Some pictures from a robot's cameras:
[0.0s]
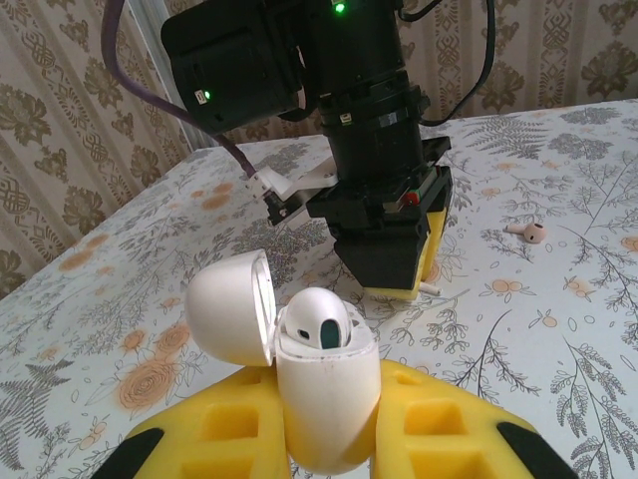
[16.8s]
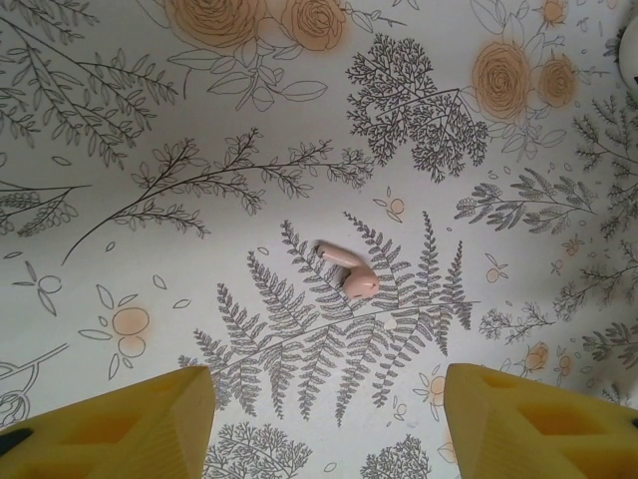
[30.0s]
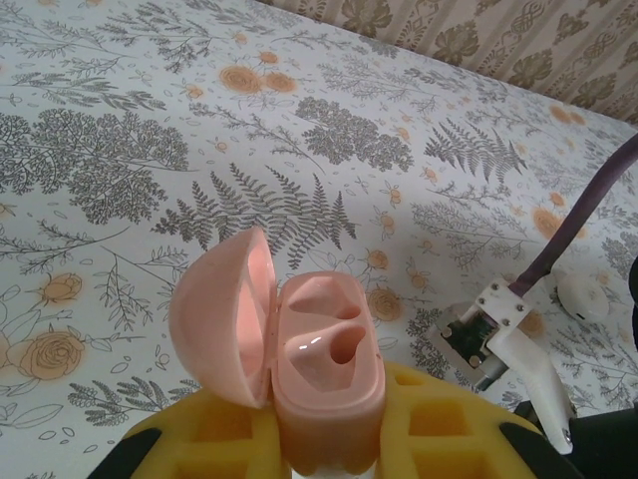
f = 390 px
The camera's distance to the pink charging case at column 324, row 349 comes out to eight centimetres.
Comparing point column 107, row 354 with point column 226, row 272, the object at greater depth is point column 107, row 354.
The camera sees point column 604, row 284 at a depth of forty-one centimetres.
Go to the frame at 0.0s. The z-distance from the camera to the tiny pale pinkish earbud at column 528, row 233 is thirty-one centimetres.
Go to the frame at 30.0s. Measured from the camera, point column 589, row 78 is sixty-two centimetres away.
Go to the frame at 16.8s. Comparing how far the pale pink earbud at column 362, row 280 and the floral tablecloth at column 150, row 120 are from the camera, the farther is the pale pink earbud.
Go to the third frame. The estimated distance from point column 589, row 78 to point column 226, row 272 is seventy-five centimetres.
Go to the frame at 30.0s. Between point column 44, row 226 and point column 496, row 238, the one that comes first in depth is point column 44, row 226.
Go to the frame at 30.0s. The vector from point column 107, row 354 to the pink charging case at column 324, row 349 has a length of nineteen centimetres.
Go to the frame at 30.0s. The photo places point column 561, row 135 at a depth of fifty-seven centimetres.
